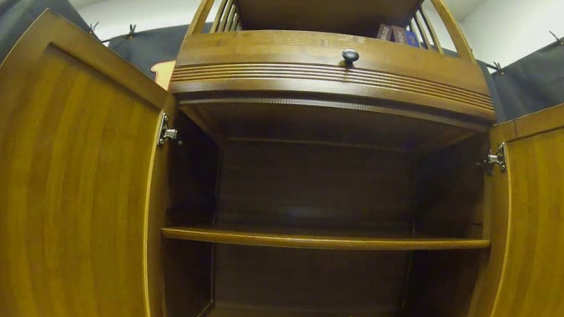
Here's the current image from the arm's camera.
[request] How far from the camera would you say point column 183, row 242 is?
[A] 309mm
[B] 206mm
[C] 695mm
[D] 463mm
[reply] [D]
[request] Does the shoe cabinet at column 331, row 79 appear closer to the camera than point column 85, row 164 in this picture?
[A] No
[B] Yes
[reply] [A]
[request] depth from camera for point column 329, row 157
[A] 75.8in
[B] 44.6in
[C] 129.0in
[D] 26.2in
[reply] [D]
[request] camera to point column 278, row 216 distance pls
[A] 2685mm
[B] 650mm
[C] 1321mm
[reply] [B]
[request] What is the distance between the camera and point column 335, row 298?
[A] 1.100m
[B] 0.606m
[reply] [B]
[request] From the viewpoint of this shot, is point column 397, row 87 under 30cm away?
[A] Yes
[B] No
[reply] [B]
